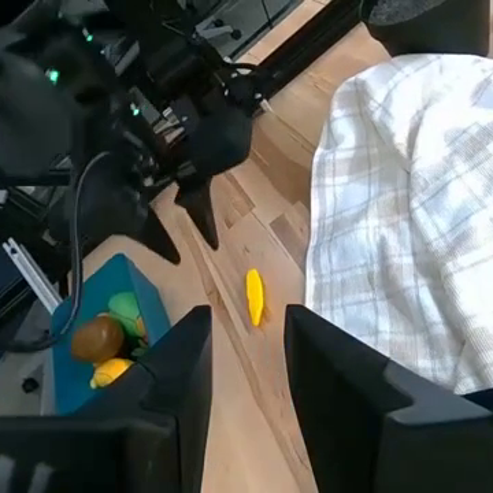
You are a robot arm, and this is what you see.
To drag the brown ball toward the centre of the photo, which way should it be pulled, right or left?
right

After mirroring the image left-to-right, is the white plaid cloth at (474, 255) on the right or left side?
left

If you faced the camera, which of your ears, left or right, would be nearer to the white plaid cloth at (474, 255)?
left

